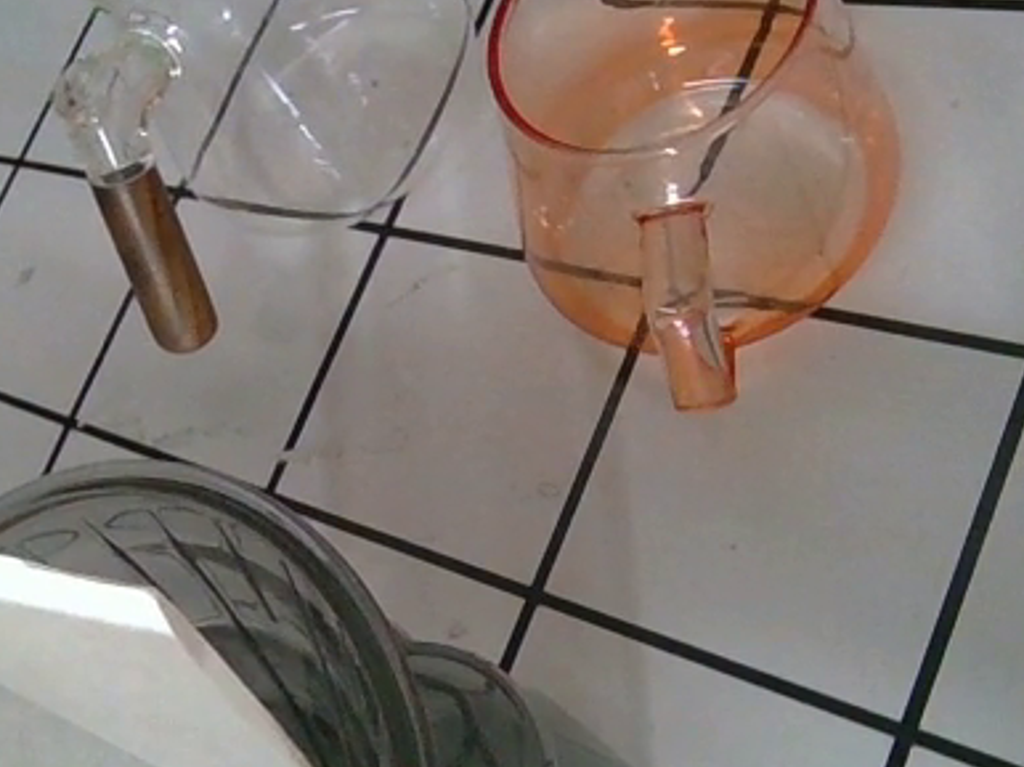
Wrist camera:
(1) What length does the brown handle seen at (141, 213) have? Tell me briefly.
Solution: Looks like 5.8 centimetres.
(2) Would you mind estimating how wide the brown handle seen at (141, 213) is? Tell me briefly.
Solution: Around 2.0 centimetres across.
